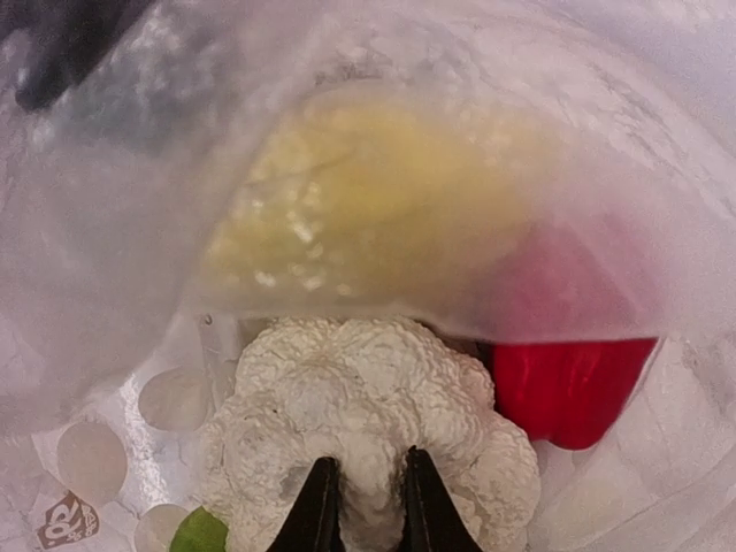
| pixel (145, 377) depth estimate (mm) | 171 |
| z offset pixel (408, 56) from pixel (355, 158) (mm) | 62 |
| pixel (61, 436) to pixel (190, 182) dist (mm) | 168 |
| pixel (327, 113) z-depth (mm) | 248 |
